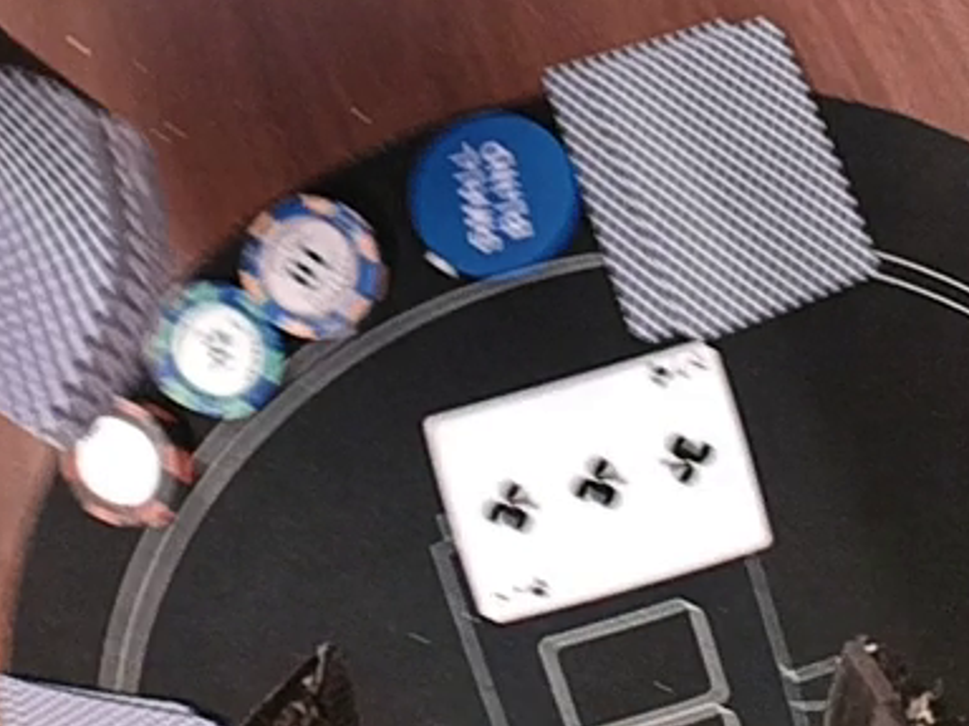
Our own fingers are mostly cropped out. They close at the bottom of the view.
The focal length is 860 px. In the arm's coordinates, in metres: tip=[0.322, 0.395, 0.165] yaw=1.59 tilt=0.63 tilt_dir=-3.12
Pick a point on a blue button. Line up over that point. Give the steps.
Blue button: at (485, 192)
Going straight down, the gripper lands at: (600, 542)
Error right in the picture ≈ -0.032 m
Error up in the picture ≈ 0.102 m
Picture right, in the arm's axes = (cos(yaw), sin(yaw)) = (cos(1.59), sin(1.59)) = (-0.019, 1.000)
Picture up, in the arm's axes = (-sin(yaw), cos(yaw)) = (-1.000, -0.019)
Move = error right * picture right + error up * picture up = -0.032 * (-0.019, 1.000) + 0.102 * (-1.000, -0.019) = (-0.101, -0.034) m
Goal = tip + move = (0.322, 0.395) + (-0.101, -0.034) = (0.221, 0.361) m
Distance to move = sqrt((-0.101)^2 + (-0.034)^2) = 0.107 m
Already lined up (within 0.02 m)? 0.107 >= 0.02, so no
